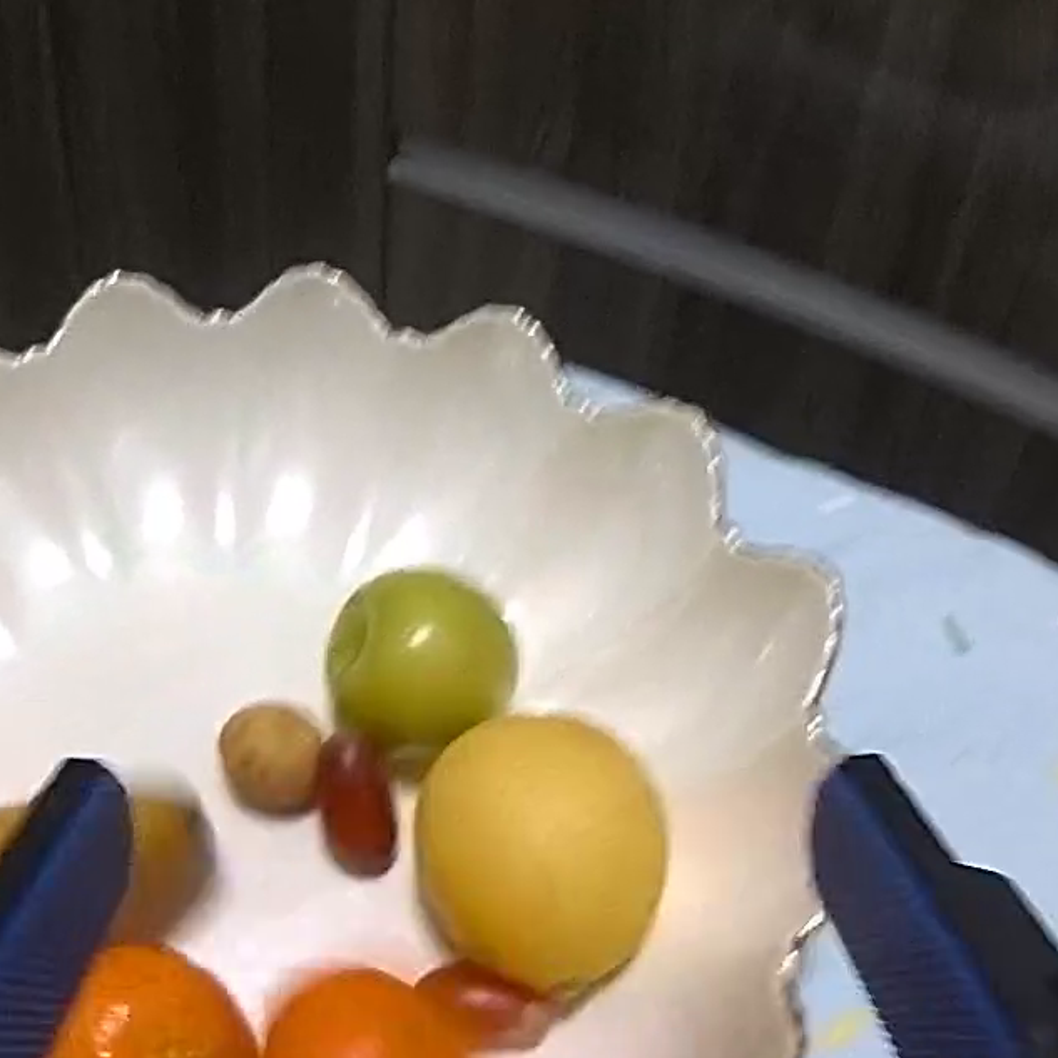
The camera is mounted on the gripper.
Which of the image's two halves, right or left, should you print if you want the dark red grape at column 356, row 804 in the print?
left
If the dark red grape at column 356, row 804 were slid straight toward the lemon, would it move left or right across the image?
right
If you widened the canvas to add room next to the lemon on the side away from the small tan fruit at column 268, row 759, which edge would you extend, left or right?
right
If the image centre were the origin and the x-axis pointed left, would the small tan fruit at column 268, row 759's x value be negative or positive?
positive
